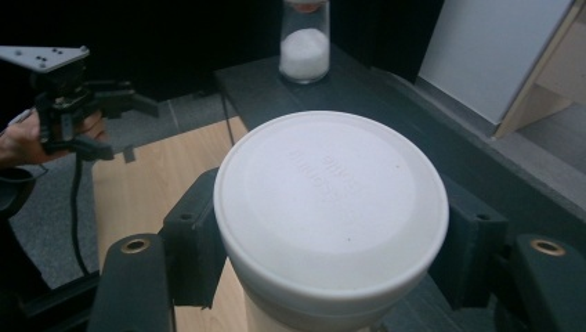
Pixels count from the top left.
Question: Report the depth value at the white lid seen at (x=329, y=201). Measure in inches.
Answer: 3.2

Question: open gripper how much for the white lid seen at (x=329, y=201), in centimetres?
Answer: 6.2

